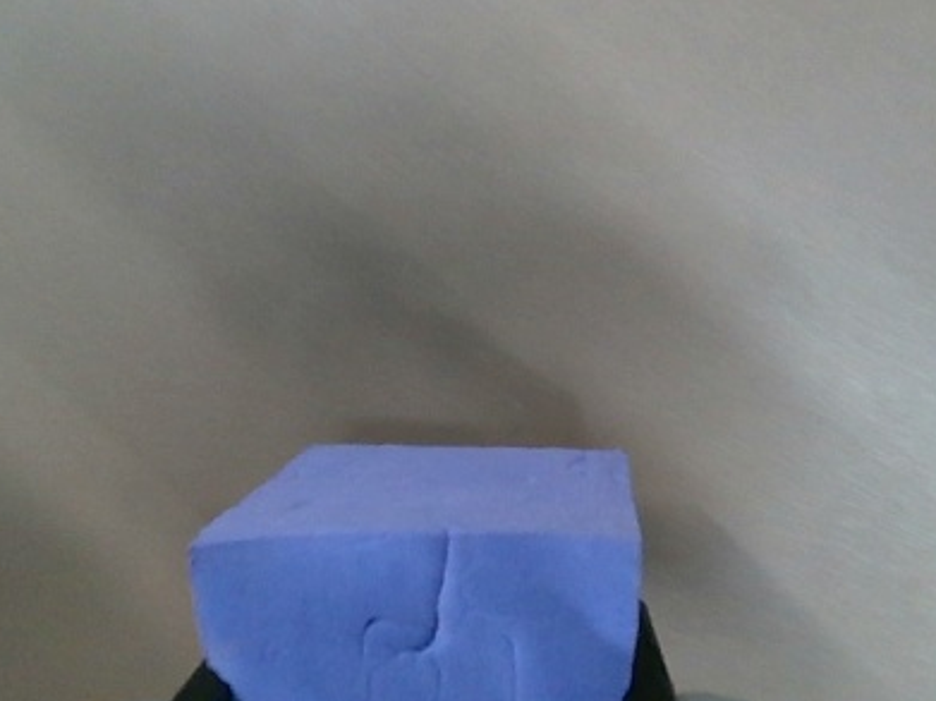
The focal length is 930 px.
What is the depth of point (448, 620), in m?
0.12
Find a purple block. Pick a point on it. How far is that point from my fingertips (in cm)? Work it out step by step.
Where the fingertips would meet: at (442, 642), depth ≈ 16.4 cm
Purple block: at (415, 613), depth ≈ 11.9 cm
Ahead = object depth - fingertip depth = 11.9 - 16.4 = -4.5 cm
Right of the fingertips ≈ -0.1 cm
Down from the fingertips ≈ -2.0 cm
Distance = sqrt(ahead^2 + right^2 + down^2) = sqrt((-4.5)^2 + (-0.1)^2 + (-2.0)^2) = 4.9 cm
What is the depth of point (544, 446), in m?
0.21
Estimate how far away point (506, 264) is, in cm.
21.5
